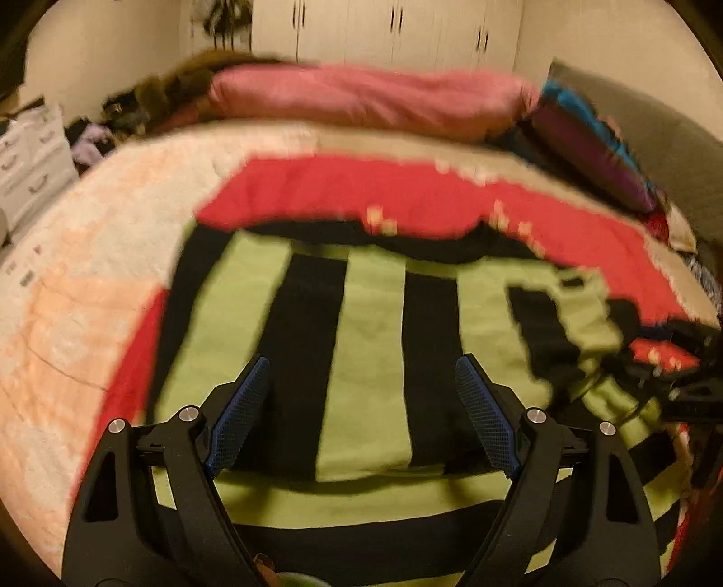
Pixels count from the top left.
Pixel column 401, row 328 lies at roughly 17.5 centimeters from the camera.
Pixel column 424, row 113 and pixel column 422, row 347 sit about 61.8 centimeters from each other.
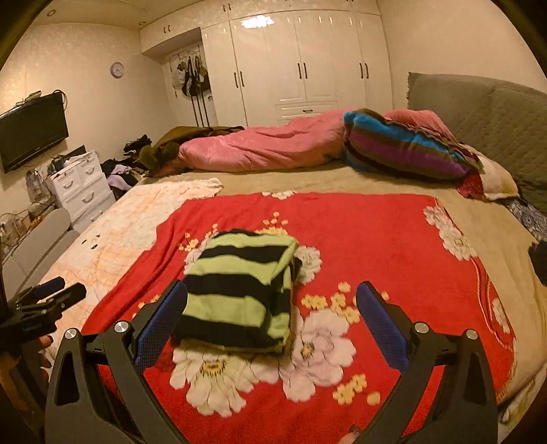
Pixel column 209, row 92 lies at roughly 270.8 centimeters from the camera.
Pixel column 306, row 163 and pixel column 344, row 69 sit about 215.6 centimeters from each other.
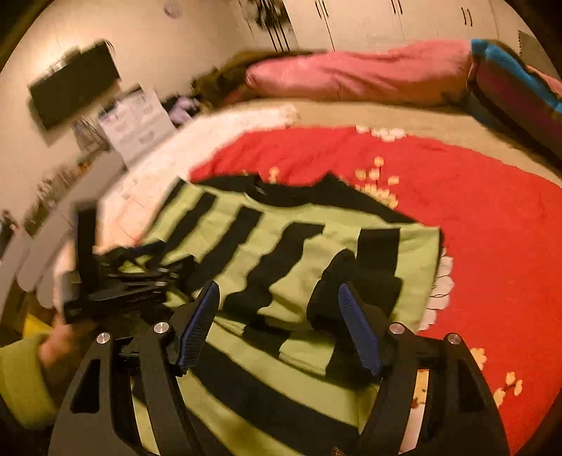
Pixel column 126, row 110 lies at roughly 110.0 centimeters from the camera.
Pixel column 260, row 332 and pixel column 126, row 110 sit about 174.8 centimeters from each other.
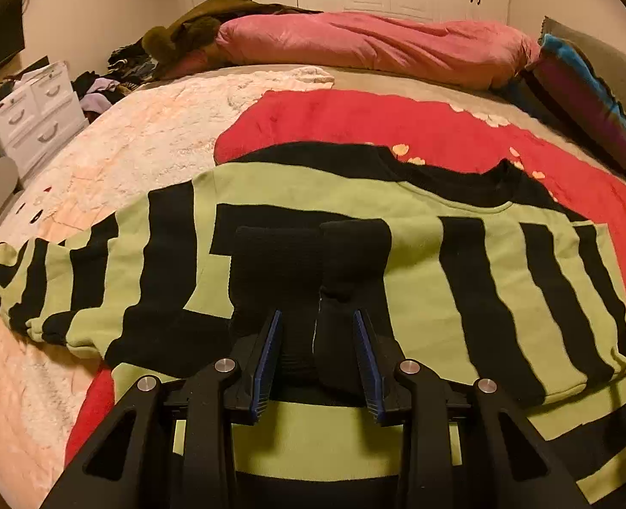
Pixel column 330, row 193 lies at roughly 19.3 centimeters from the camera.
Pixel column 372, row 31 and pixel column 404, row 42 sit about 8.4 centimeters from each other.
